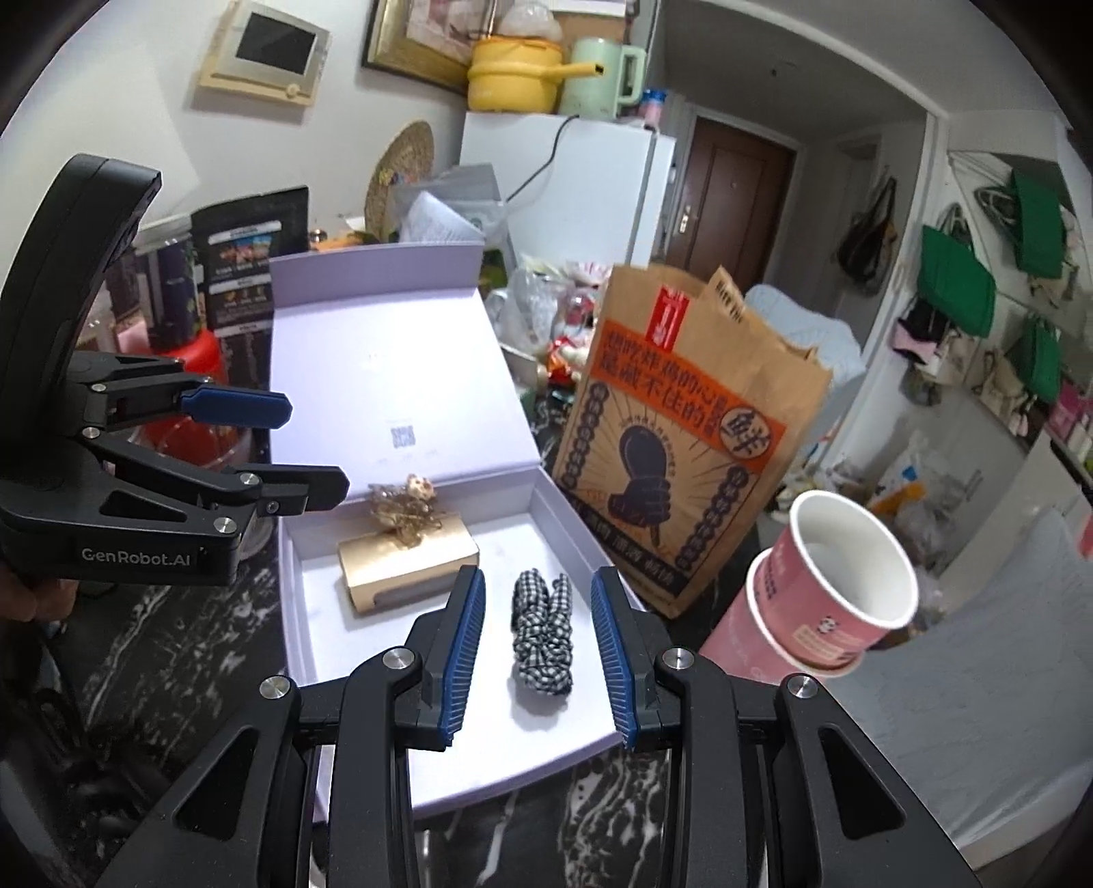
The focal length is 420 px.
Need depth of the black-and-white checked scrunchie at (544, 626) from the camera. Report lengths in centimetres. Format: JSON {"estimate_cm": 25.2}
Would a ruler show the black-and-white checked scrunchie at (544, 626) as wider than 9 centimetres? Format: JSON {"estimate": false}
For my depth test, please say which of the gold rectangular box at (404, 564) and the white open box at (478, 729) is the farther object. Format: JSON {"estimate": "gold rectangular box"}
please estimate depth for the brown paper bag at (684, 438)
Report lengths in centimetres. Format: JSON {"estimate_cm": 26.2}
